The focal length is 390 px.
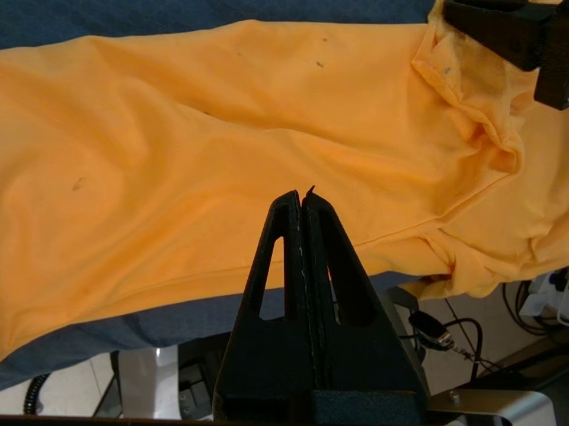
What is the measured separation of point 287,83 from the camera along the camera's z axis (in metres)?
0.213

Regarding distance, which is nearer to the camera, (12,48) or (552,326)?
(12,48)

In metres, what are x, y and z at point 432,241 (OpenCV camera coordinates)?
(0.104, 0.020, 0.278)

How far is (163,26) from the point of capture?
199 millimetres

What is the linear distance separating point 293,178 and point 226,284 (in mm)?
74

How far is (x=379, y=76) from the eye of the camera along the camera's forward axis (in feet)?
0.783

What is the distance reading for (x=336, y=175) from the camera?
0.234 meters

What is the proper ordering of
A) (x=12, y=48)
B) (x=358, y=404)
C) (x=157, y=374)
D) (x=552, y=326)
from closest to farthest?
(x=358, y=404), (x=12, y=48), (x=157, y=374), (x=552, y=326)

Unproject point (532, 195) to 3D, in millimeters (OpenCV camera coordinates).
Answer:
(202, -14, 323)

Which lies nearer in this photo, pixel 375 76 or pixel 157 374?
pixel 375 76

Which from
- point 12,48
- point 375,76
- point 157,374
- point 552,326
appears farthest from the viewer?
point 552,326

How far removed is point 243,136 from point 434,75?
12.9cm

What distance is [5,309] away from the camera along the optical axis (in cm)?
17.1

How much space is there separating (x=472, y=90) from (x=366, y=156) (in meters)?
0.080

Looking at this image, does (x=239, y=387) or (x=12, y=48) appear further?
(x=12, y=48)

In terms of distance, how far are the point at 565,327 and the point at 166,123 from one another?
1.344 meters

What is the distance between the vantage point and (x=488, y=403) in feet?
1.271

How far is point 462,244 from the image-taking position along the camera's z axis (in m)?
0.300

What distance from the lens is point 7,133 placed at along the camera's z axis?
16.3 cm

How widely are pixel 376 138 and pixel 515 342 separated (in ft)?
3.919

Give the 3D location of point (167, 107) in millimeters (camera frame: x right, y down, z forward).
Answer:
(-57, -52, 186)

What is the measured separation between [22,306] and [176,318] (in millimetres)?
93

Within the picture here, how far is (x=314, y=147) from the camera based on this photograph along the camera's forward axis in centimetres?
22.6
